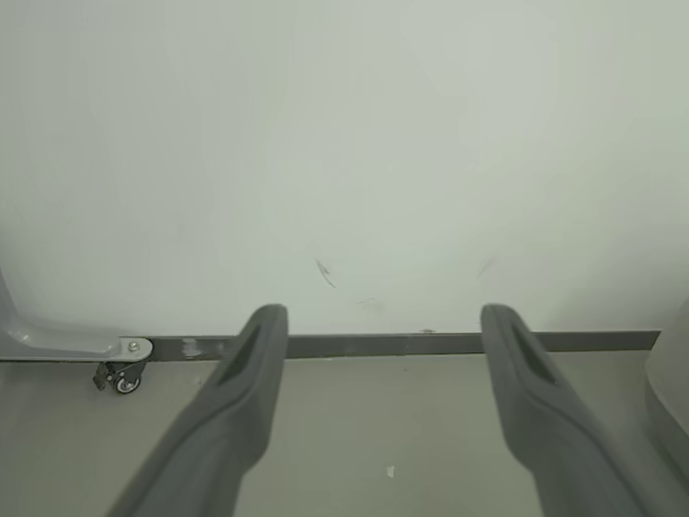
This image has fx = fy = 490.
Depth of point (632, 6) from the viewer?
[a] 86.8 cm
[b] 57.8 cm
b

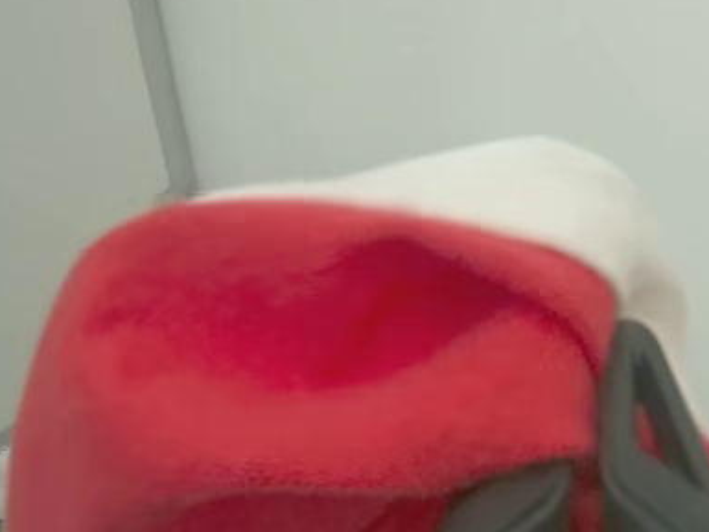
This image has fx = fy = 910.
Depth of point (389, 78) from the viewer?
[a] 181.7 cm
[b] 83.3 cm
b

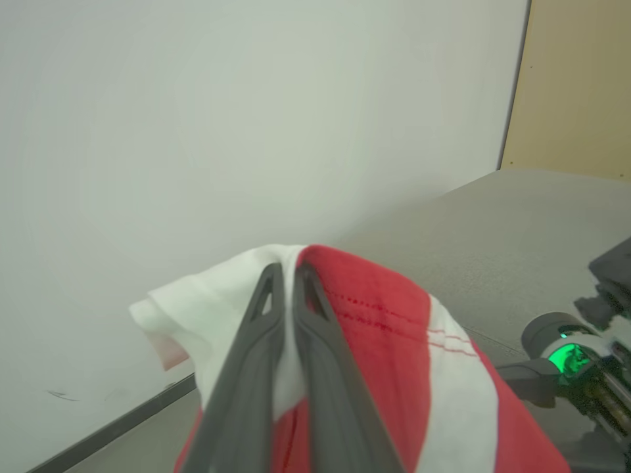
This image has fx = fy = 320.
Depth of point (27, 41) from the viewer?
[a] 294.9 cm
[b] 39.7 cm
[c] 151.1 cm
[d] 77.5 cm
b

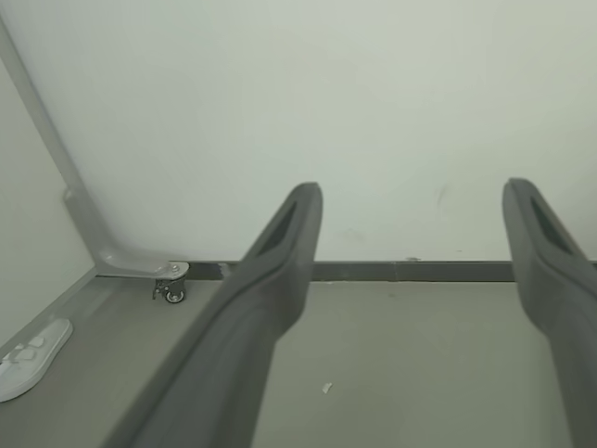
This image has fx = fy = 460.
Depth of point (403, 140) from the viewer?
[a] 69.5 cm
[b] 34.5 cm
a

